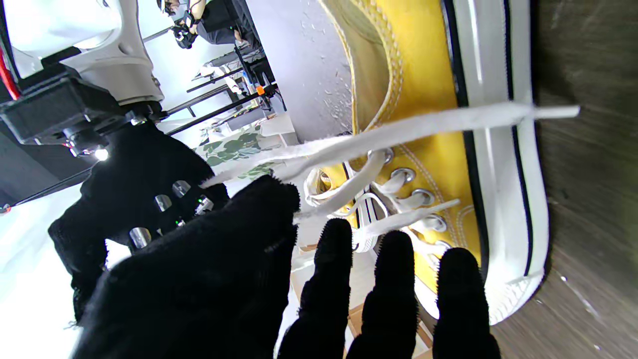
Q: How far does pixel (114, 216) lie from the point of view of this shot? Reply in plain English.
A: The range from the camera to pixel (114, 216) is 16.7 cm.
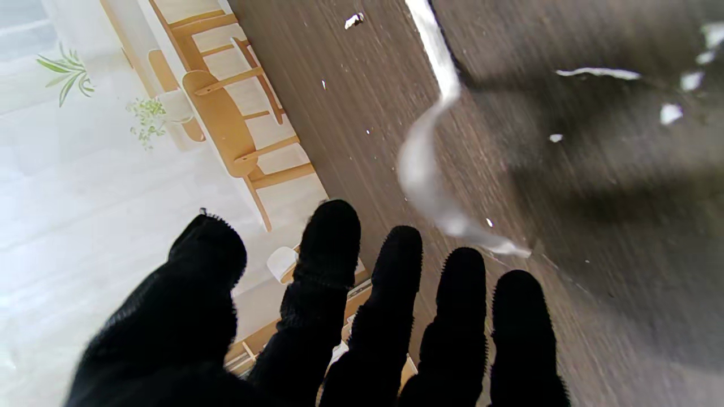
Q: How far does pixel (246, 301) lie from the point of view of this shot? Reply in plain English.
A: The range from the camera to pixel (246, 301) is 46.1 cm.
